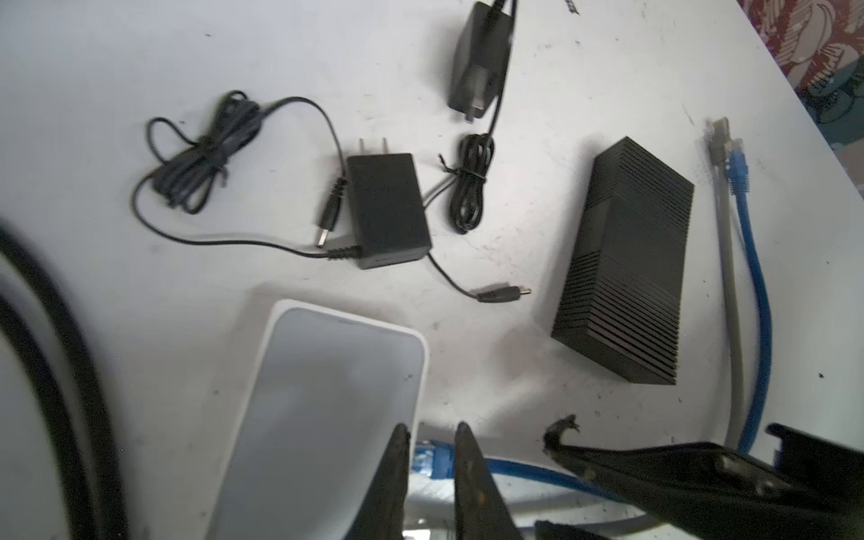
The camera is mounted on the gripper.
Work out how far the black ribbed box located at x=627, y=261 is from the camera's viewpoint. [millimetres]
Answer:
183 millimetres
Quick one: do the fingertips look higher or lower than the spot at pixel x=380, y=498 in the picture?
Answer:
higher
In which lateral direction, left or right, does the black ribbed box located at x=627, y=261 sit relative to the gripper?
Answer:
right
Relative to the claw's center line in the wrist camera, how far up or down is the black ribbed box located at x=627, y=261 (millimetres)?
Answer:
up 6 millimetres
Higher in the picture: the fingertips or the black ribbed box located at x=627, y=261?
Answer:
the black ribbed box located at x=627, y=261
